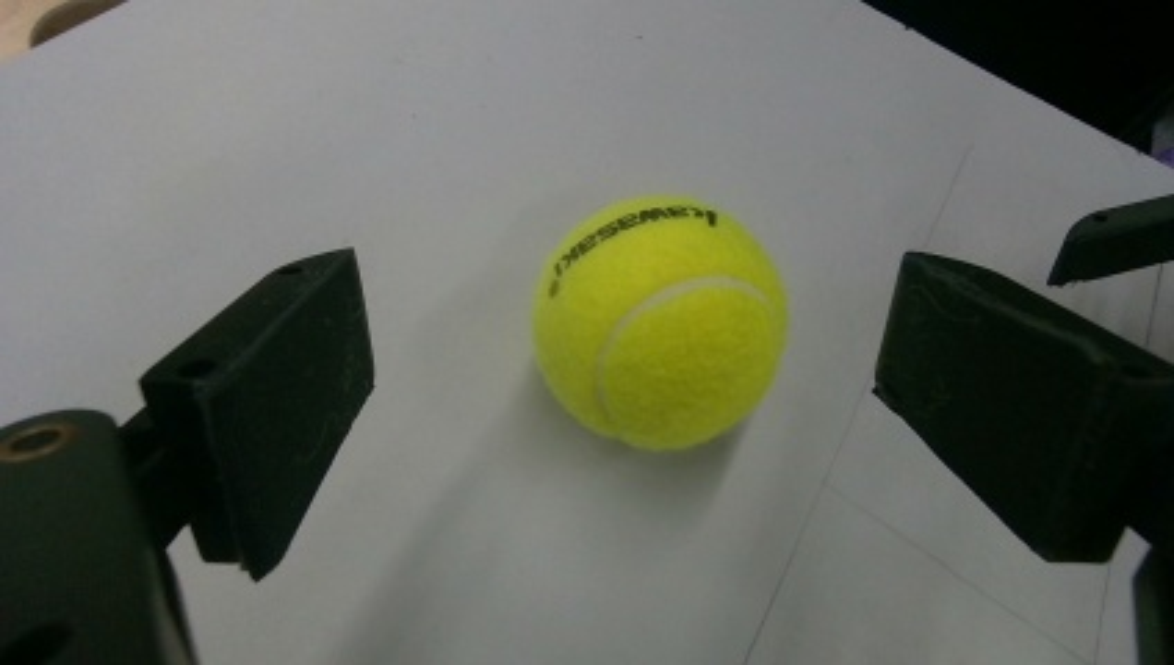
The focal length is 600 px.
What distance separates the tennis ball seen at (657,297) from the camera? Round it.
The camera is 5 in from the tennis ball seen at (657,297).
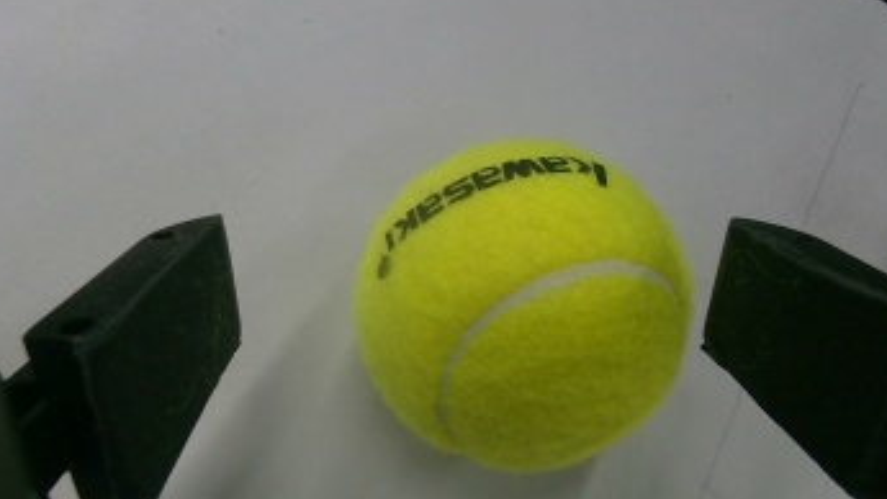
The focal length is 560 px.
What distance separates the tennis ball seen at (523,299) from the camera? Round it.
The camera is 3 in from the tennis ball seen at (523,299).
